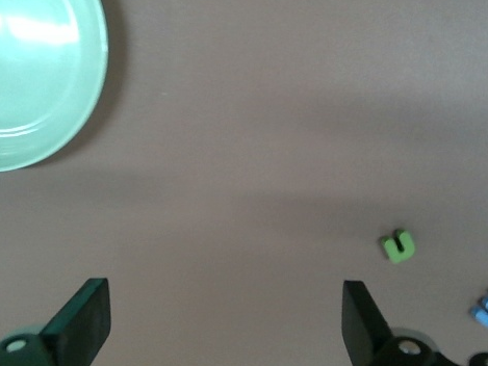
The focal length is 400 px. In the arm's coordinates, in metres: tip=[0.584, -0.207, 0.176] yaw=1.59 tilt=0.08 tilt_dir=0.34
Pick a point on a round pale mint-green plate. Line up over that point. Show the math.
Round pale mint-green plate: at (10, 27)
Where the gripper would land: (233, 189)
Gap right in the picture ≈ -0.167 m
Gap up in the picture ≈ 0.135 m
Picture right, in the arm's axes = (cos(yaw), sin(yaw)) = (cos(1.59), sin(1.59)) = (-0.019, 1.000)
Picture up, in the arm's axes = (-sin(yaw), cos(yaw)) = (-1.000, -0.019)
Move = gap right × picture right + gap up × picture up = -0.167 × (-0.019, 1.000) + 0.135 × (-1.000, -0.019) = (-0.132, -0.170) m
Goal = tip + move = (0.584, -0.207) + (-0.132, -0.170) = (0.452, -0.377) m
Distance to move = √((-0.132)² + (-0.170)²) = 0.215 m
Lined up before moving (within 0.02 m)? 0.215 ≥ 0.02, so no
